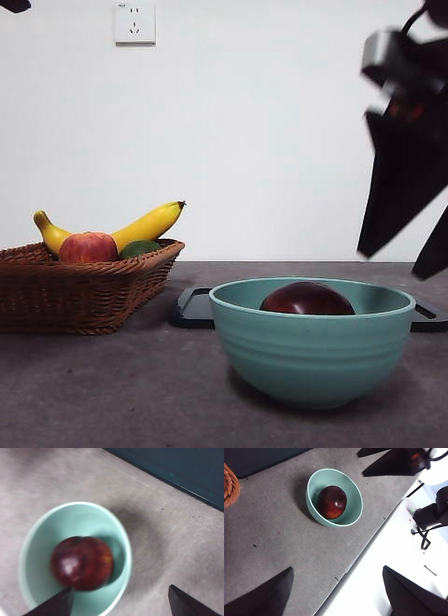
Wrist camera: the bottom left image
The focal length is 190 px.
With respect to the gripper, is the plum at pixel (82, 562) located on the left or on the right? left
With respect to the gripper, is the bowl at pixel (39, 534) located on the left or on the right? left
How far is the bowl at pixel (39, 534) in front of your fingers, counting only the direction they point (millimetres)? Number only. 82
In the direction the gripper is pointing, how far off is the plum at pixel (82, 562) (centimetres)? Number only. 5.3
